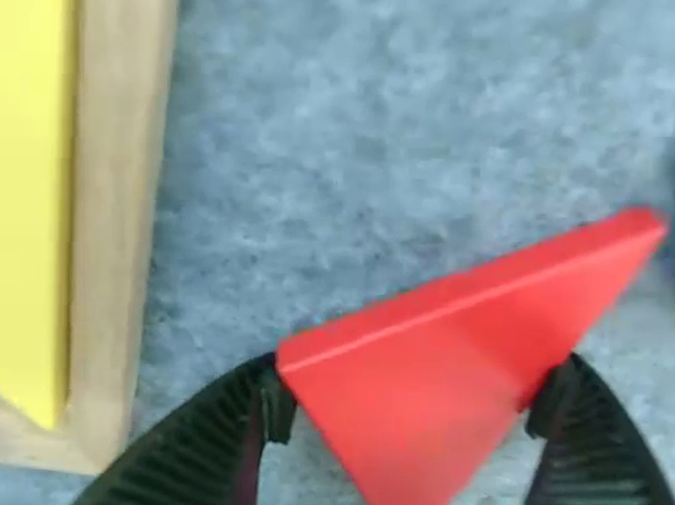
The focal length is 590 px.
What distance is point (48, 278) from the camera at (inches)? Roughly is fine.
Roughly 4 inches

Give an estimate of the distance between point (48, 278) and point (586, 305). Use inches. Roughly is fine.
Roughly 4 inches

Can you tell how much farther the camera is from point (408, 455) than from point (158, 218) (inches)? Roughly is fine.
Roughly 1 inch

I'd like the distance from the camera to point (470, 136). Use inches. Roughly is fine.
Roughly 4 inches

